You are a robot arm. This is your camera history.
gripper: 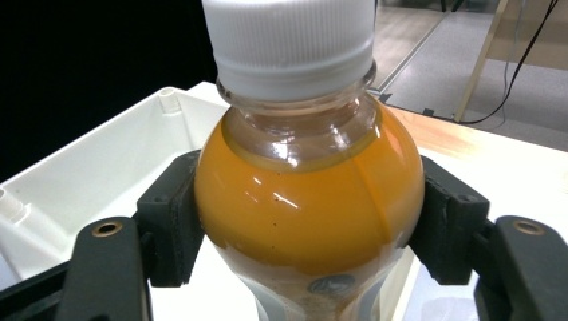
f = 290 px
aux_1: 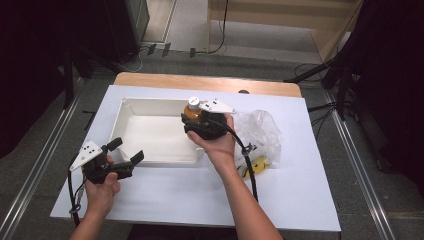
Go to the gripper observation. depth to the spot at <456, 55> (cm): 196.6
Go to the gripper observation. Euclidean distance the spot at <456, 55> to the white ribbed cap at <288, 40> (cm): 234.8
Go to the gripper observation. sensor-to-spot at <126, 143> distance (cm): 30.1
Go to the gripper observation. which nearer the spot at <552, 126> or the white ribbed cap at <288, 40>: white ribbed cap at <288, 40>
